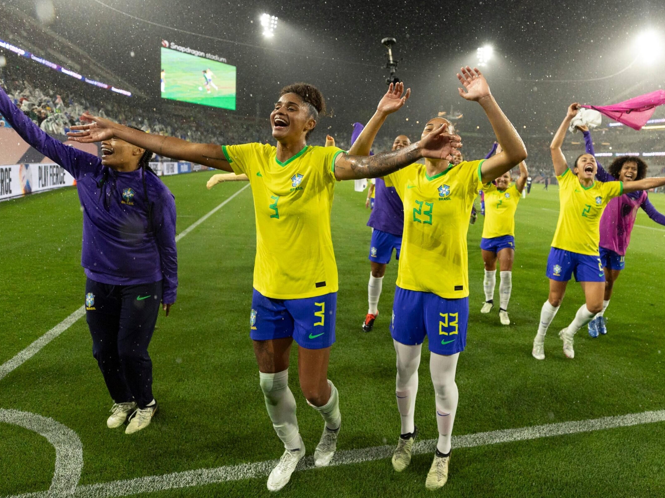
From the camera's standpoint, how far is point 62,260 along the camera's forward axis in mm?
8325

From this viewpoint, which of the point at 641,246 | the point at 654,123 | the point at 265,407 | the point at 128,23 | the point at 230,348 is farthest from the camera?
the point at 654,123

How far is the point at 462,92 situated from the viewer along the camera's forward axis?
7.74ft

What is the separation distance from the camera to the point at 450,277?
287 centimetres

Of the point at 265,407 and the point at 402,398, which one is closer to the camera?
the point at 402,398

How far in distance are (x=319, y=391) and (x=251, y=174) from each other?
54.6 inches

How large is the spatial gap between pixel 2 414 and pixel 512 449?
386cm

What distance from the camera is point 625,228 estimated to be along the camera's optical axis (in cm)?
577

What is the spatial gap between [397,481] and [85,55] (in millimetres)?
45238

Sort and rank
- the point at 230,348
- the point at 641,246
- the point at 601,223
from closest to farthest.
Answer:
the point at 230,348
the point at 601,223
the point at 641,246

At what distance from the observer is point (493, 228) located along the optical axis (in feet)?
20.8

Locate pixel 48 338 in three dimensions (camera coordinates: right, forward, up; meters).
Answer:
(-3.14, 4.93, -0.99)

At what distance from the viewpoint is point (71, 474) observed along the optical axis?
283 centimetres

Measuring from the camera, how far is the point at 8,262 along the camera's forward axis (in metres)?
7.91

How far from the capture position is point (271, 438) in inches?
130

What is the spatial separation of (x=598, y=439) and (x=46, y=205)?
16.2 m

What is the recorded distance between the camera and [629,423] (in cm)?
363

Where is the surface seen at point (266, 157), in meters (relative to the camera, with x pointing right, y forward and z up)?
(-0.41, 2.72, 0.56)

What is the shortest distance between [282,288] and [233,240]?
9.10 m

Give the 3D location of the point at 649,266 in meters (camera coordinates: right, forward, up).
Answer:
(7.44, 10.38, -0.42)

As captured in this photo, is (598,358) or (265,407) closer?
(265,407)

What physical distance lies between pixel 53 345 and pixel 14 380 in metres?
0.81

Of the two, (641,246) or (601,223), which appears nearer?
(601,223)
